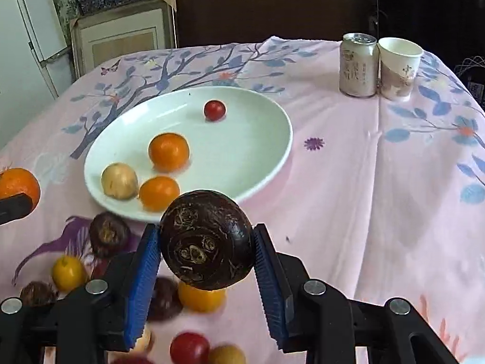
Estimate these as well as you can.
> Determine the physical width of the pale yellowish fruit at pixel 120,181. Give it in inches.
That'd be about 1.6 in.
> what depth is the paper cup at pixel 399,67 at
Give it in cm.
34.1 cm or so.
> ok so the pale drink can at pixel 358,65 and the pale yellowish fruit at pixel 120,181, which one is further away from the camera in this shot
The pale drink can lies farther out.
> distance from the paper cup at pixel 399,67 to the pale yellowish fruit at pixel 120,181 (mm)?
I'd say 403 mm.
